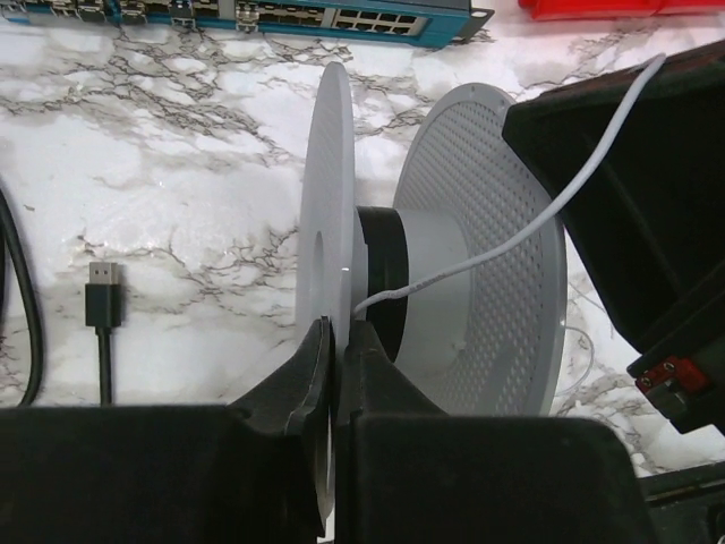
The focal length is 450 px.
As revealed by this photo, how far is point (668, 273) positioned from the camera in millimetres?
107

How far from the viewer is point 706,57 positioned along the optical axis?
0.277ft

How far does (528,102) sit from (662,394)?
90 millimetres

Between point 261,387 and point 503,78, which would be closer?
point 261,387

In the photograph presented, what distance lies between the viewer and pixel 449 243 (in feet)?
0.646

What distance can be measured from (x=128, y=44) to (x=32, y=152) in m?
0.092

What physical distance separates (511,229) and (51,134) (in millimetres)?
284

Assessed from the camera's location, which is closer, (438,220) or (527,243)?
(527,243)

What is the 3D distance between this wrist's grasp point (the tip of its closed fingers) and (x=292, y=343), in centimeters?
17.1

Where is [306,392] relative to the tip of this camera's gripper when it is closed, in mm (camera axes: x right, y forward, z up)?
(-5, -61, -4)

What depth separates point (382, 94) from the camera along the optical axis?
334mm

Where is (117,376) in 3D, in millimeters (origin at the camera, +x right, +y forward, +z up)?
(-159, 282, -64)

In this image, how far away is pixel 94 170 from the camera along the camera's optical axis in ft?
0.923

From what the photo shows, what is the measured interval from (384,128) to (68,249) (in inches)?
9.04

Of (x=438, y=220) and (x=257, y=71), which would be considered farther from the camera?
(x=257, y=71)

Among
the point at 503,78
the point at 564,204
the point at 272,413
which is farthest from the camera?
the point at 503,78

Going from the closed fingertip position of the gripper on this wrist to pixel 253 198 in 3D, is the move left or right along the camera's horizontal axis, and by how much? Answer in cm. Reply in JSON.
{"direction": "left", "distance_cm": 7.1}

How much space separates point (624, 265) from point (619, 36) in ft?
1.264

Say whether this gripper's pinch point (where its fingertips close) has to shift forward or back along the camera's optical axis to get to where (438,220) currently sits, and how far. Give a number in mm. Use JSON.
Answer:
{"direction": "forward", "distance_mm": 57}

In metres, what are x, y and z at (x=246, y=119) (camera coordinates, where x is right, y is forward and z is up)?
(-0.083, 0.307, 0.110)

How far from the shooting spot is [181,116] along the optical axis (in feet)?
0.971

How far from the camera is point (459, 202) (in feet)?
0.663

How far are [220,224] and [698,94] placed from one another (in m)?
0.271

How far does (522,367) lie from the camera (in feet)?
0.520

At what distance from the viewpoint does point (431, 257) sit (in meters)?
0.193

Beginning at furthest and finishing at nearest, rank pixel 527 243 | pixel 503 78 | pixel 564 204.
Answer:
1. pixel 503 78
2. pixel 527 243
3. pixel 564 204

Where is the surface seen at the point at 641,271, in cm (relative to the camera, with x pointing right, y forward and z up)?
(7.1, 11.4, 0.2)
